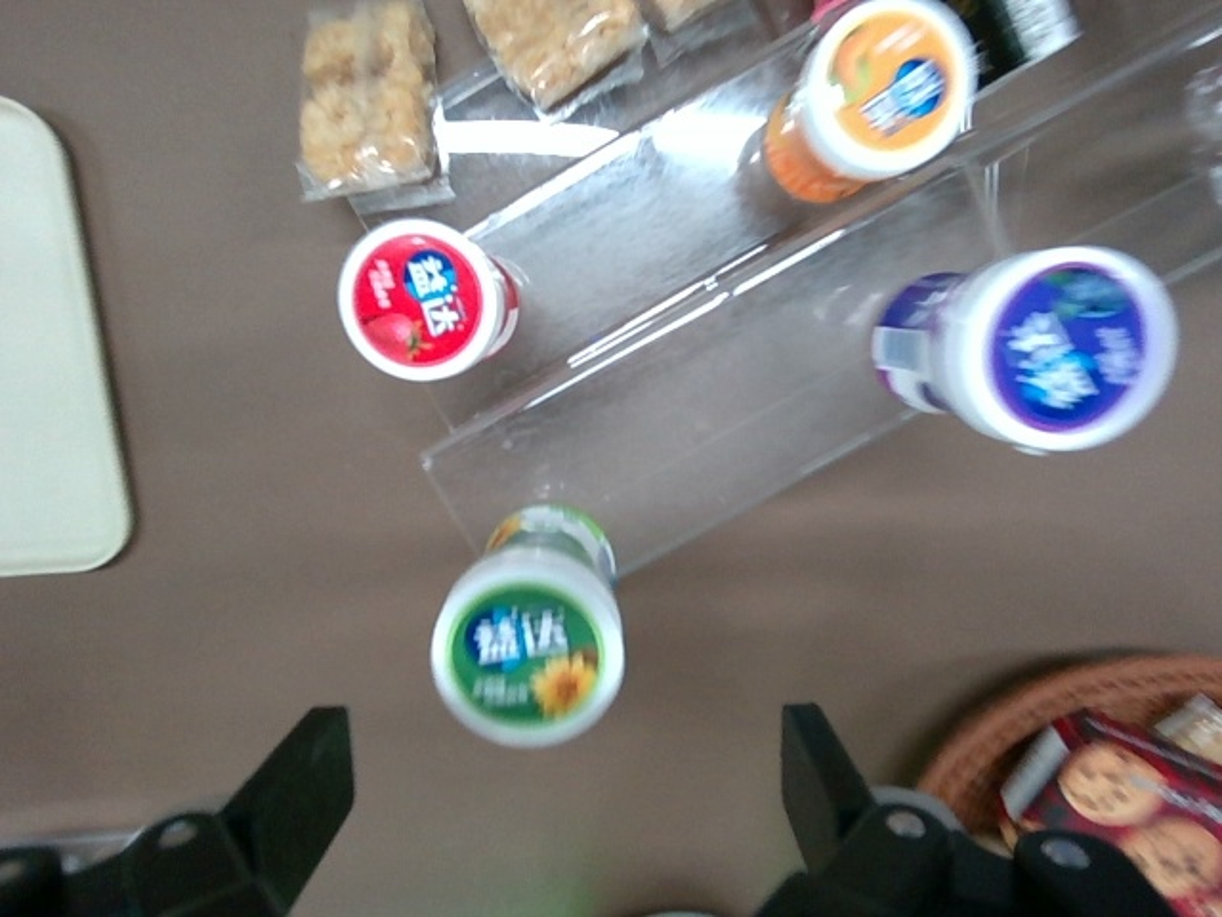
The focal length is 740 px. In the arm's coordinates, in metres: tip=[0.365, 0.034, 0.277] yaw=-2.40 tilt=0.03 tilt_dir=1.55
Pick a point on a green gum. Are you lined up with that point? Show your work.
Green gum: pixel (527, 642)
Going straight down, the gripper lands at: (589, 622)
Offset right in the picture: about -0.018 m
Offset up in the picture: about -0.004 m
Picture right, in the arm's axes = (cos(yaw), sin(yaw)) = (cos(-2.40), sin(-2.40)) = (-0.737, -0.675)
Picture up, in the arm's axes = (-sin(yaw), cos(yaw)) = (0.675, -0.737)
Move = offset right * picture right + offset up * picture up = -0.018 * (-0.737, -0.675) + (-0.004) * (0.675, -0.737) = (0.011, 0.015) m
Target = tip + move = (0.365, 0.034) + (0.011, 0.015) = (0.376, 0.049) m
Distance to move = sqrt(0.011^2 + 0.015^2) = 0.019 m
Lined up (within 0.02 m)? 0.019 < 0.02, so yes
